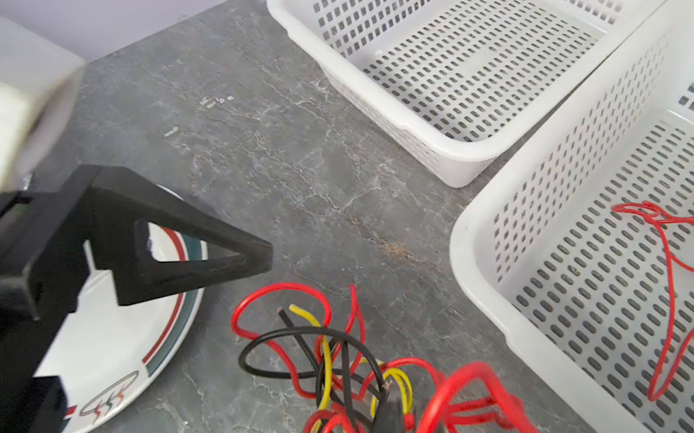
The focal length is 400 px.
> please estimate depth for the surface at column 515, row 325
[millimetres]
~201mm
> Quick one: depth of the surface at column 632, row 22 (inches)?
~11.3in
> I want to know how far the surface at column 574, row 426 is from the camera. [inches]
~10.4in
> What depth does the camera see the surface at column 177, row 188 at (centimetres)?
~41.6cm
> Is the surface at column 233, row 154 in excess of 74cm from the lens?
No
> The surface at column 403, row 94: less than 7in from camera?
No
